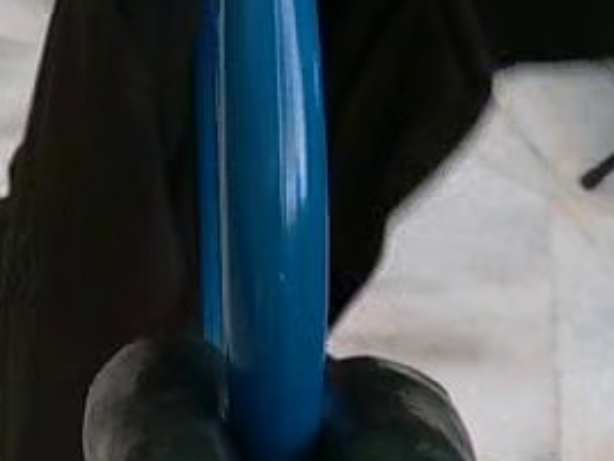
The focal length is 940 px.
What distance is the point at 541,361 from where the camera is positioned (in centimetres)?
112.9

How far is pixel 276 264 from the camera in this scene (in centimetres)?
8.0

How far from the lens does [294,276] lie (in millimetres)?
80

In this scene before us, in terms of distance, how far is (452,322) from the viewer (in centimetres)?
111.6

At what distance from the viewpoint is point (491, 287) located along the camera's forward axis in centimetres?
117.2

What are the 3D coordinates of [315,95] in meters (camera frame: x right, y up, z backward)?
(0.000, 0.012, -0.085)

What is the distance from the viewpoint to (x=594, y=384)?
3.730 ft

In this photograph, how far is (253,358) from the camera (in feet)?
0.26

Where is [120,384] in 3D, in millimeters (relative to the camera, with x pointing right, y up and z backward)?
(-17, -14, -85)

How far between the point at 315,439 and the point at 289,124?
2.7 centimetres

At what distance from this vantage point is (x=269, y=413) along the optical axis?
3.07 inches

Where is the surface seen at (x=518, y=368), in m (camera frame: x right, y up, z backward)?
(0.245, -0.162, -1.111)

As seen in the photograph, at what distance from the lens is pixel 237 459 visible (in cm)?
7.5

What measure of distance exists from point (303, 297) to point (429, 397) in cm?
1.5
